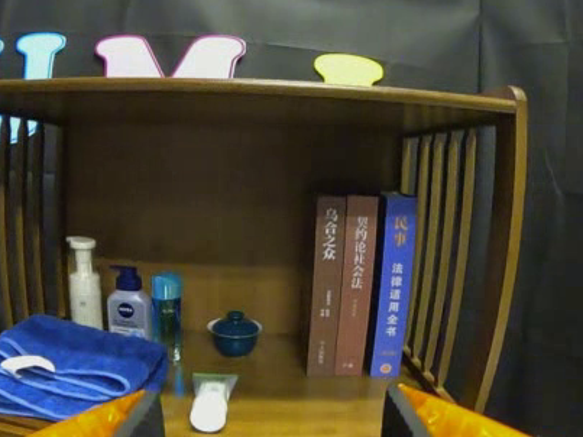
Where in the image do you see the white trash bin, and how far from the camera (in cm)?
not in this picture

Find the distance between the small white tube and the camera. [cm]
46.2 cm

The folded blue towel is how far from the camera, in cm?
43.6 cm

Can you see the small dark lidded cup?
yes

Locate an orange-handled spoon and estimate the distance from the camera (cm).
not in view

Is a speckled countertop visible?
no

